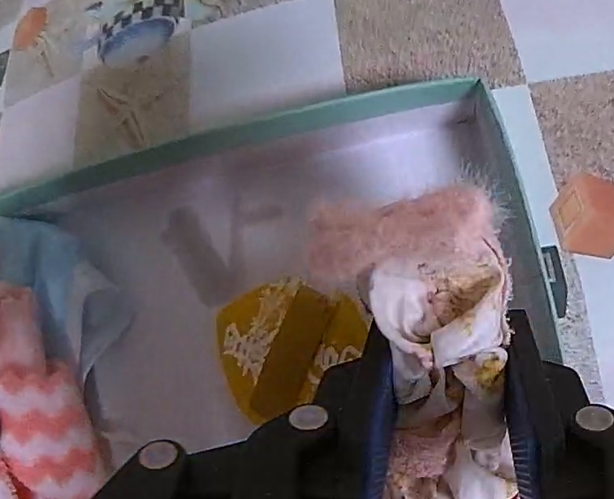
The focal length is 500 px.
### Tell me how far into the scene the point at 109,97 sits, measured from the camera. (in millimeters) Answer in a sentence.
The point at 109,97 has a depth from the camera of 213 millimeters.

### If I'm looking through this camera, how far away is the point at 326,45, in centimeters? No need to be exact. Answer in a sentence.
The camera sees the point at 326,45 at a depth of 18 centimeters.

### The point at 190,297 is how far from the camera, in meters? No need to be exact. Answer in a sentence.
The range from the camera to the point at 190,297 is 0.18 meters.

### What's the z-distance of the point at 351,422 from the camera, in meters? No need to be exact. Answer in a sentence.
The estimated depth of the point at 351,422 from the camera is 0.08 meters.

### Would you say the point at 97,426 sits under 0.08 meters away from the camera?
no

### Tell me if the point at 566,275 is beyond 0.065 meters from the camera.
yes

